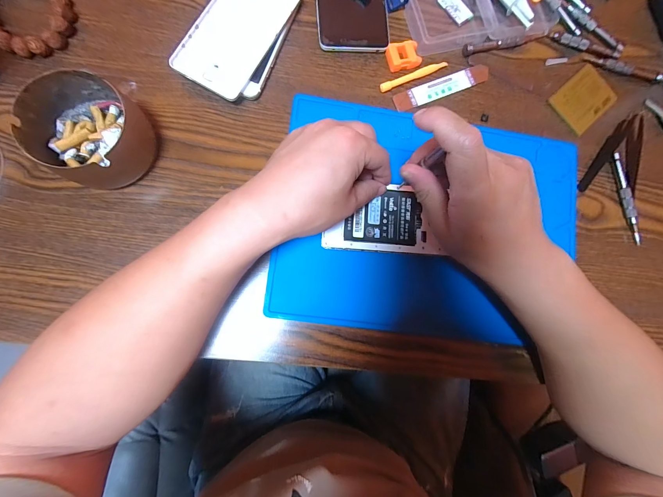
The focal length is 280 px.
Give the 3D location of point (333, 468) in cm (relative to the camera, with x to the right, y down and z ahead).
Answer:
(0.2, 23.0, 29.7)

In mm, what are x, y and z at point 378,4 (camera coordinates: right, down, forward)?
(52, -270, 315)

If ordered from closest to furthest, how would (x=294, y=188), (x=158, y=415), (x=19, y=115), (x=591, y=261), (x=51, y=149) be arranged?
(x=294, y=188), (x=19, y=115), (x=51, y=149), (x=591, y=261), (x=158, y=415)

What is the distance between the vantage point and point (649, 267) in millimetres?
324

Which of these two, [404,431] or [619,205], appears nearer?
[619,205]

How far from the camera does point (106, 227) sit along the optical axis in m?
0.267

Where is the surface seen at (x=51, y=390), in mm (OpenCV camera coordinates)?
(-176, 90, 179)

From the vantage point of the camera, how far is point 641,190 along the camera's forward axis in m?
0.349

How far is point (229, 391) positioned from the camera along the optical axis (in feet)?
1.534

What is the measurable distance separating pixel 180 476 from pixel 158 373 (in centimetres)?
39.5

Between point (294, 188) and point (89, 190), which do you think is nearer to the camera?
point (294, 188)

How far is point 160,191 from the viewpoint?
27.3cm

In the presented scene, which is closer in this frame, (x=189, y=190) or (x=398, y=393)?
(x=189, y=190)

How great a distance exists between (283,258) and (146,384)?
14.3 cm

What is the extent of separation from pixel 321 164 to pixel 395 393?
1.496ft

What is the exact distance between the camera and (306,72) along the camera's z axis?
0.997 feet

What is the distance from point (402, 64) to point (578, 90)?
0.214 metres

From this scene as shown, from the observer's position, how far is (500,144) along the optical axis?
32.4 centimetres

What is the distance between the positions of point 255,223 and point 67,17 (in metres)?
0.294

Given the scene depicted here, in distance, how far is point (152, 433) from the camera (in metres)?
0.445

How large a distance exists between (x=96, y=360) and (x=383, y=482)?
31.1cm

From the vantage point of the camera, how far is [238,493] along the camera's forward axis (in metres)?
0.271

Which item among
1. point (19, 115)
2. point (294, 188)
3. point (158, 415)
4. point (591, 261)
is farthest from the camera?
point (158, 415)
